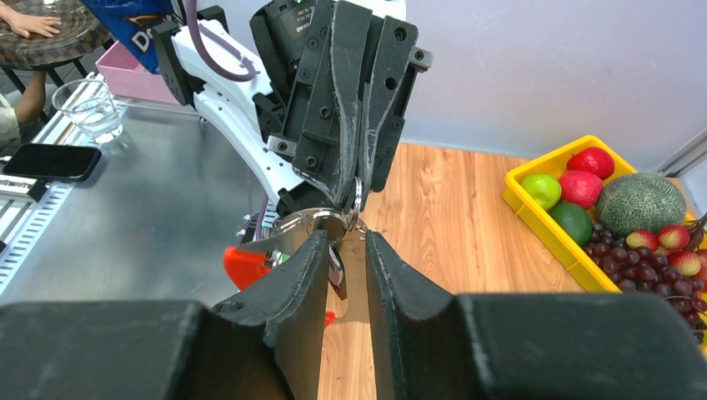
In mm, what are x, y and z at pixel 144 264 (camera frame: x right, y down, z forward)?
(-323, 105, 559)

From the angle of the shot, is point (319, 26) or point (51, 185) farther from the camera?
point (51, 185)

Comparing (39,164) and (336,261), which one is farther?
(39,164)

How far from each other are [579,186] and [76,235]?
0.86 metres

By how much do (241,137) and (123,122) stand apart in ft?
1.29

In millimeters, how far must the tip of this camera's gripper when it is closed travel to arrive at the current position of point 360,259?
14

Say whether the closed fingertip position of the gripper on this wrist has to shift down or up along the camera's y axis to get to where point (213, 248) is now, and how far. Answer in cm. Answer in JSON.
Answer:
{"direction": "down", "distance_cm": 6.5}

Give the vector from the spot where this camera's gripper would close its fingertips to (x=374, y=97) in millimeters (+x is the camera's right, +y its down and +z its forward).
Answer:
(19, -69, 33)

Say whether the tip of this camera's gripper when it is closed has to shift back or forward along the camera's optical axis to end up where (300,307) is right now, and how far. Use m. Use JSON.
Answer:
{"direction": "back", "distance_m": 0.072}

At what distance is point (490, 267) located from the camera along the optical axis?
0.60 metres

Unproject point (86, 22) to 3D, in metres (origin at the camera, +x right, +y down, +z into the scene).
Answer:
(-0.834, -0.557, 1.120)

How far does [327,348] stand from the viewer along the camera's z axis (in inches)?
20.21

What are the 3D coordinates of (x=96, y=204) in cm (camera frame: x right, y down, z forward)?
(-43.8, 1.1, 61.2)

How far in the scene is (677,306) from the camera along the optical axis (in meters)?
0.51

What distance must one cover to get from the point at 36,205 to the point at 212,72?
1.448 feet

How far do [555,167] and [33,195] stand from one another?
944 millimetres

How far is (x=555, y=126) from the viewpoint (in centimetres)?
74.1

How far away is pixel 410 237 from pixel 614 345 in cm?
60.2

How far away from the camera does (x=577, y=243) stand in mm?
594

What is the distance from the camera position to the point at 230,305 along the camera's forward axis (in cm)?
7.6

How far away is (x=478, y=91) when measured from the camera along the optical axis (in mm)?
693

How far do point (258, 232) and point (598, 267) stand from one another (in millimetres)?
542

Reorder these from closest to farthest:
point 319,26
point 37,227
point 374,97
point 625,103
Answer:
point 374,97 < point 319,26 < point 37,227 < point 625,103

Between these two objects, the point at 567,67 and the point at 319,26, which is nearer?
the point at 319,26

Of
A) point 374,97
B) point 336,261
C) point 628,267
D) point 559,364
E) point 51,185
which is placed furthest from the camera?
point 51,185

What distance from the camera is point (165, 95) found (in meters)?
0.74

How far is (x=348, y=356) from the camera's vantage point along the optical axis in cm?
51.0
